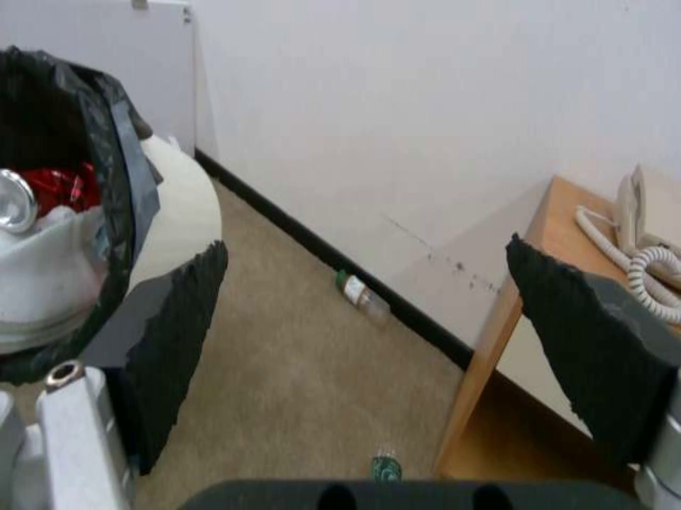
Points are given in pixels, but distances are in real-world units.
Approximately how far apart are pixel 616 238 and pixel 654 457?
512 mm

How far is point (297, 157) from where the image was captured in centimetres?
101.3

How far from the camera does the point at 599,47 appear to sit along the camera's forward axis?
1.829 feet

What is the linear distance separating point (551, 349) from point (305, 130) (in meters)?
0.919

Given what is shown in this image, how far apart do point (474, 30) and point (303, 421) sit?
66.8 centimetres

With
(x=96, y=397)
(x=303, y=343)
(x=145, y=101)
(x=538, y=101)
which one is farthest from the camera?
(x=145, y=101)

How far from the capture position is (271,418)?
712 millimetres

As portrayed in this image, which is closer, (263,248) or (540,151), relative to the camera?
(540,151)

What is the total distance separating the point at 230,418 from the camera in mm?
694

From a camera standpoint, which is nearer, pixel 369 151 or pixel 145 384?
pixel 145 384

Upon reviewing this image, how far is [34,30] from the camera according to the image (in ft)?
2.567

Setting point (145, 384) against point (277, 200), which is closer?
point (145, 384)

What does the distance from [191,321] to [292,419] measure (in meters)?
0.669

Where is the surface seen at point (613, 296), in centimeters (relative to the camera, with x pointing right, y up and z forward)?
(6.8, -0.7, 8.7)

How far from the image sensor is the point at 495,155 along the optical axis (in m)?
0.705

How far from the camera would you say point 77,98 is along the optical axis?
1.105 feet

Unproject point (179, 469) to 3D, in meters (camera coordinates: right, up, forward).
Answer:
(-0.289, -0.283, 0.613)

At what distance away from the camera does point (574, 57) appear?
579mm

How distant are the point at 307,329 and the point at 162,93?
2.403 feet

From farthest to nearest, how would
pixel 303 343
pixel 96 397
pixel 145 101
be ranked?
pixel 145 101, pixel 303 343, pixel 96 397

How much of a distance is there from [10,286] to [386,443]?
63.5cm

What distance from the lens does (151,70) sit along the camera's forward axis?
3.380 feet

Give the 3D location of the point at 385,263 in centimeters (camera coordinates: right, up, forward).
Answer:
(12.0, -1.5, 95.6)
